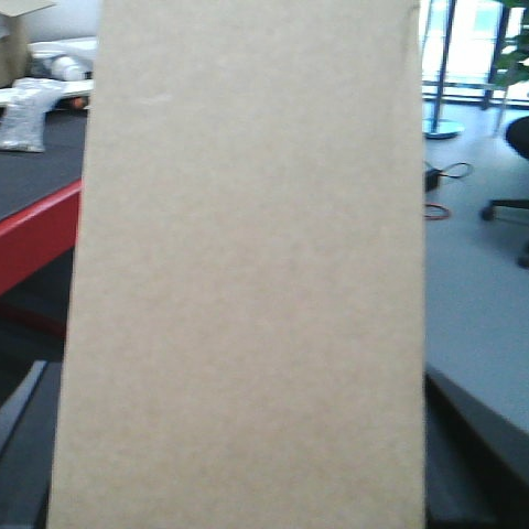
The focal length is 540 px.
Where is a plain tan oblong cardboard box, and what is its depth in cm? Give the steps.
Location: (240, 277)
Edges: (74, 264), (423, 264)
Apparent size = 423 - 74 = 349 px
Physical size ≈ 5.0 cm
Distance from the camera = focal length · physical size / apparent size = 540 · 5.0 / 349 = 7.7 cm
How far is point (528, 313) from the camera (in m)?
1.47
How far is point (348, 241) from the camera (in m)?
0.08
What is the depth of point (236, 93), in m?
0.08
